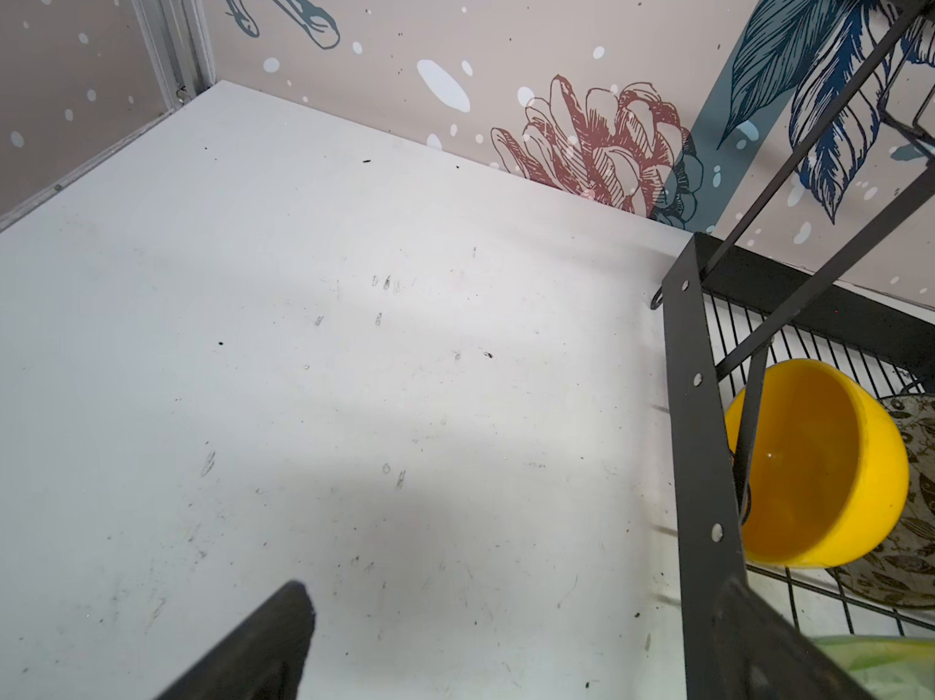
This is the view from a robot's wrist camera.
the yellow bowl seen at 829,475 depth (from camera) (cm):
23.0
